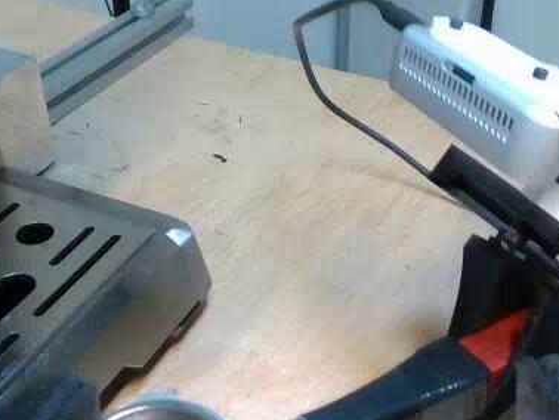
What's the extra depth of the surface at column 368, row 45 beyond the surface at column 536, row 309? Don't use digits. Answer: Forty-seven inches.
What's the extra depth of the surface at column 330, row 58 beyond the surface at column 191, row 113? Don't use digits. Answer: Thirty-five inches.
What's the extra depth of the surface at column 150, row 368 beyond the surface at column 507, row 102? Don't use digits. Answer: Six inches.
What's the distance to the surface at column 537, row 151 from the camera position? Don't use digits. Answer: Twelve inches.
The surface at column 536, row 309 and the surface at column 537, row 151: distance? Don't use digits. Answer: Three inches.
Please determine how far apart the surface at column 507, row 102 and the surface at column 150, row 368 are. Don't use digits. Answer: Nine inches.
